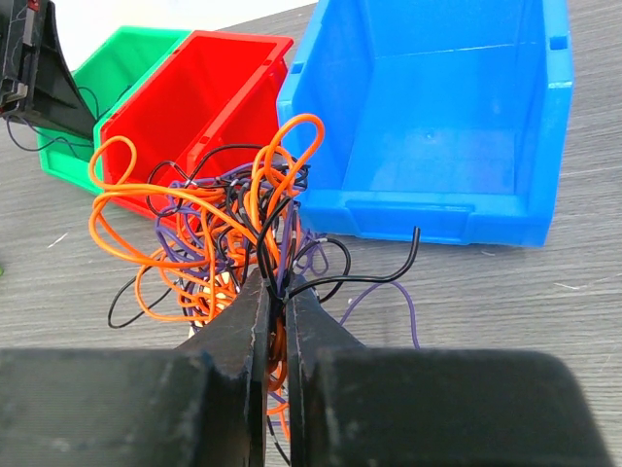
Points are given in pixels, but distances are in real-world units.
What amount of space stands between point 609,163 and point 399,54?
0.685 ft

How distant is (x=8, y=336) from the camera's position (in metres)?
0.355

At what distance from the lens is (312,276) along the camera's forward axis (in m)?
0.307

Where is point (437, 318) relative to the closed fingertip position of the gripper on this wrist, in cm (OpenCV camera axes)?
(9.1, 3.6, 11.8)

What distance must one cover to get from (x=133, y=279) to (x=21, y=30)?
8.45 inches

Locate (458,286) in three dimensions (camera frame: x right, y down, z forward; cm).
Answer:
(9.4, 3.4, 27.5)

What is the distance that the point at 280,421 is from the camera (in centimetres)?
25.4

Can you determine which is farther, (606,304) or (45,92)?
(45,92)

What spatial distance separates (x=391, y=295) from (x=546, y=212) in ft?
0.344

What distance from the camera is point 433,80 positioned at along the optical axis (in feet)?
1.263

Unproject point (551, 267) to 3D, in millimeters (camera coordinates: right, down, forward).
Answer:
(148, 21, 267)

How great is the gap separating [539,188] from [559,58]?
63mm

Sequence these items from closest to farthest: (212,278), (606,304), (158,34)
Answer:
(212,278) → (606,304) → (158,34)

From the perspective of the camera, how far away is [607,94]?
327mm

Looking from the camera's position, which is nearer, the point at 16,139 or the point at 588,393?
the point at 588,393

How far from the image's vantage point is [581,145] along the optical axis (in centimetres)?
30.9

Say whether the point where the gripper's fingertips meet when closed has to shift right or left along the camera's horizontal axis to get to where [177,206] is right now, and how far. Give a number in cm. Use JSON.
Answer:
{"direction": "left", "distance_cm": 4.3}

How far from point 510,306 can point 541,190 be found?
0.077 meters

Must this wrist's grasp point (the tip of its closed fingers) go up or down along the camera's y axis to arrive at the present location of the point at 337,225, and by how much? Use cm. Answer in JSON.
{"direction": "up", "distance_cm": 2.3}

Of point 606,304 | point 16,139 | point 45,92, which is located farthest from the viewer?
point 16,139

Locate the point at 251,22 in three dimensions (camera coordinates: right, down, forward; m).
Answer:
(-0.079, -0.276, 0.545)

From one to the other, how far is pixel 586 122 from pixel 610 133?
1.9 cm

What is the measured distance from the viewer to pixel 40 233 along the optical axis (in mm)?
423

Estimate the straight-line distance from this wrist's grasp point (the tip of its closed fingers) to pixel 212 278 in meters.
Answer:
0.024

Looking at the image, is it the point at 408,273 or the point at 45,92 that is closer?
the point at 408,273

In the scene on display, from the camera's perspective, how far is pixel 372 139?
0.363 metres

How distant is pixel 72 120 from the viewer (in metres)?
0.375
